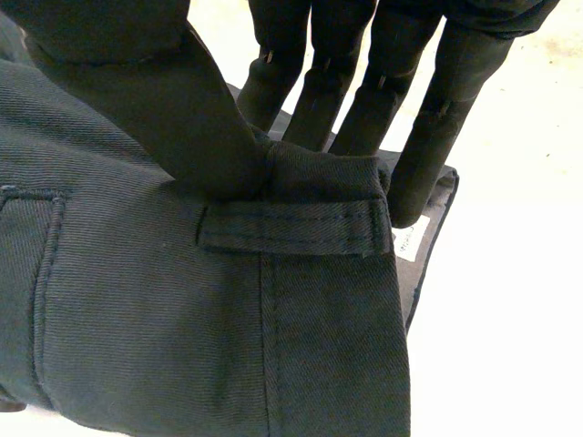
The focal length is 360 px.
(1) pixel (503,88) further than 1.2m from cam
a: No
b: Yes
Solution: a
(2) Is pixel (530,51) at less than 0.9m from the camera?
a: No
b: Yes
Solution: b
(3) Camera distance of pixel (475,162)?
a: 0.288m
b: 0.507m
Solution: b
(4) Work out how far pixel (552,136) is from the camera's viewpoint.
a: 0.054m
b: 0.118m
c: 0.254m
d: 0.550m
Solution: d
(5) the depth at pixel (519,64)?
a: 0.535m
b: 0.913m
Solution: a
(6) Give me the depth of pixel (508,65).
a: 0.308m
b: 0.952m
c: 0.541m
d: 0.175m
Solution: c
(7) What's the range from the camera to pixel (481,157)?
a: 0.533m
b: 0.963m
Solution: a
